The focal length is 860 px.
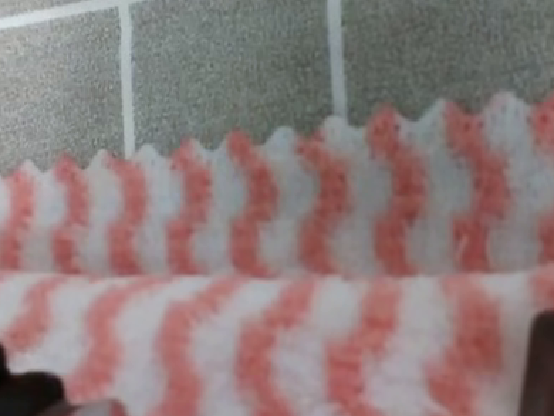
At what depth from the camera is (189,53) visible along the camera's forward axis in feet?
0.583

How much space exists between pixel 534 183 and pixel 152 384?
0.072 meters

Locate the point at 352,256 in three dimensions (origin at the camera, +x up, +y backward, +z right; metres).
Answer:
(-0.009, -0.159, 0.014)

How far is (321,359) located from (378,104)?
5.3cm

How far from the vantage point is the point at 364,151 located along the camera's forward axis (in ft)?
0.526

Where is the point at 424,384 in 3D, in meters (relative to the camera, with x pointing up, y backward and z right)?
(-0.025, -0.124, 0.021)

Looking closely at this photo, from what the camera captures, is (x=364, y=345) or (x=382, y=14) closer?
(x=364, y=345)

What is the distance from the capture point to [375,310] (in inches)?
5.14

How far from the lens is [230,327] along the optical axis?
13.8 centimetres

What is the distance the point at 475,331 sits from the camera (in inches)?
4.75

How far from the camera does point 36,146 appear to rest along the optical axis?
19.1 cm

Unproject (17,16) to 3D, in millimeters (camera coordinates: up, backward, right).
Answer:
(44, -196, -59)

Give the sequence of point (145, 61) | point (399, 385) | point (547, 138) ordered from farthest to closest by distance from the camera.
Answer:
point (145, 61), point (547, 138), point (399, 385)

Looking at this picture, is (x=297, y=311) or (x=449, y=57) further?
(x=449, y=57)

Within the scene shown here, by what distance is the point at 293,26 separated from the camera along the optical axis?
169mm

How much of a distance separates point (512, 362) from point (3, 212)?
120 millimetres

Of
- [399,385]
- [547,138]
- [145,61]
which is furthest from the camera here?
[145,61]

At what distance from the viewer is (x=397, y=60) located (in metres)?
0.160

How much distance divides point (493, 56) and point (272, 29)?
4.4 cm

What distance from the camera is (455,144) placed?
0.505ft

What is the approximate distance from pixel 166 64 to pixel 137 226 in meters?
0.034

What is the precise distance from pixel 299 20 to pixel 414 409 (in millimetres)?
79

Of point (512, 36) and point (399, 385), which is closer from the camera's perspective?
point (399, 385)
